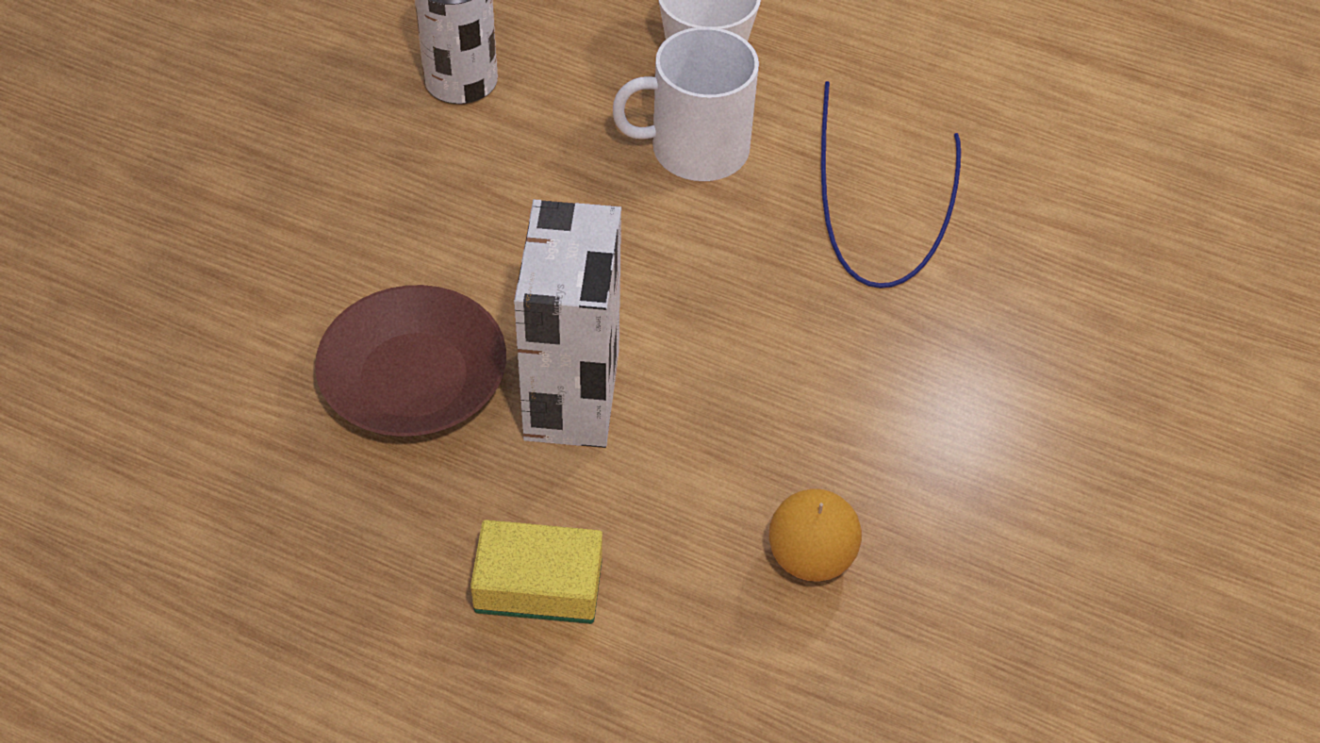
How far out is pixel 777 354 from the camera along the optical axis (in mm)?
1283

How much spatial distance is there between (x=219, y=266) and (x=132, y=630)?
332 mm

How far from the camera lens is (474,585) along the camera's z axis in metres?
1.11

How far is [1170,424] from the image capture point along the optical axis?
4.109 ft

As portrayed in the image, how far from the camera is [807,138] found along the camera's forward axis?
1428mm

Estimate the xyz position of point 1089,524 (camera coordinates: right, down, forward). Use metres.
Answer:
(0.318, 0.114, 1.196)

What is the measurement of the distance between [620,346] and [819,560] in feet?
0.87

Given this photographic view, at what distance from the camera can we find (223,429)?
1224mm

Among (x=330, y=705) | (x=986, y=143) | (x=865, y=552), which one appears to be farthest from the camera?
(x=986, y=143)

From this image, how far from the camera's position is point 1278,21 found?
5.056 ft

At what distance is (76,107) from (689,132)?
546mm

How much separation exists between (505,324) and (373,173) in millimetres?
205

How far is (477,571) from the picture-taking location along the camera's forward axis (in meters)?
1.11

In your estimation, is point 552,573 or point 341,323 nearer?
point 552,573

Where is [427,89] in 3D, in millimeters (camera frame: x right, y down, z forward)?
(-208, -253, 1443)

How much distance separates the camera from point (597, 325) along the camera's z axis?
110.5cm
